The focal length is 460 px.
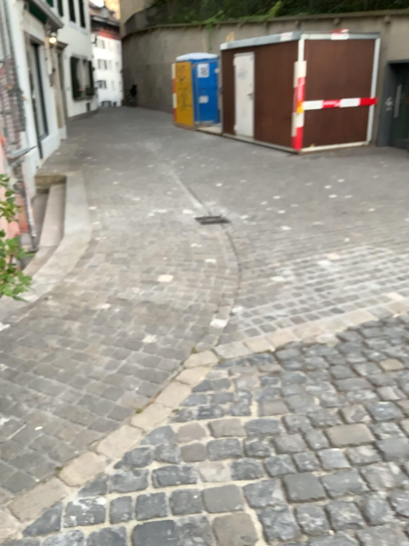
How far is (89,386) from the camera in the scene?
2498mm

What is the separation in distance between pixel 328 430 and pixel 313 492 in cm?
38

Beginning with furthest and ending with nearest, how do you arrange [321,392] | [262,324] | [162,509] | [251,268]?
1. [251,268]
2. [262,324]
3. [321,392]
4. [162,509]

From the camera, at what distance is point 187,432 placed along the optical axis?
218cm

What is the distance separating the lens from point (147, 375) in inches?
103

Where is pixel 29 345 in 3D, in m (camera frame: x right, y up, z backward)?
(-1.10, -0.47, -2.89)

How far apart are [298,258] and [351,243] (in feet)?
2.36

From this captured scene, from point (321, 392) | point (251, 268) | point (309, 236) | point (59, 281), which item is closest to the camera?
point (321, 392)

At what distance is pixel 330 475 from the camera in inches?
75.8

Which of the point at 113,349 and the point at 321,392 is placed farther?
the point at 113,349

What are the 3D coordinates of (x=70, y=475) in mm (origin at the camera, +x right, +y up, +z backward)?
(-565, -854, -1926)

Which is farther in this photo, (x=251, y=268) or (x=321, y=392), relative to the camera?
(x=251, y=268)

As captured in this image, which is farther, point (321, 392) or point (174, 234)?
point (174, 234)

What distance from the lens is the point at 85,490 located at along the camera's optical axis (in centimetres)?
185

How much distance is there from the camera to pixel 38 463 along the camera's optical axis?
1.99m

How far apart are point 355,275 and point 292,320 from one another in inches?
39.6

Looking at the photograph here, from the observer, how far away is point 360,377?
2.57 m

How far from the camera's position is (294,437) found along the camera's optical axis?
215 cm

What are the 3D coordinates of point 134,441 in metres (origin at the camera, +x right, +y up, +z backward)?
(-0.33, -0.78, -2.12)

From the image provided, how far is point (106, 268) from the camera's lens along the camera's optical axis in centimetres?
409

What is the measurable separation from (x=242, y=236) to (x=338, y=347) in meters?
2.25

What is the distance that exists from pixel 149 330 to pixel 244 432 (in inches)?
45.1

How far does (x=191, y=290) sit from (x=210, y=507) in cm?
209
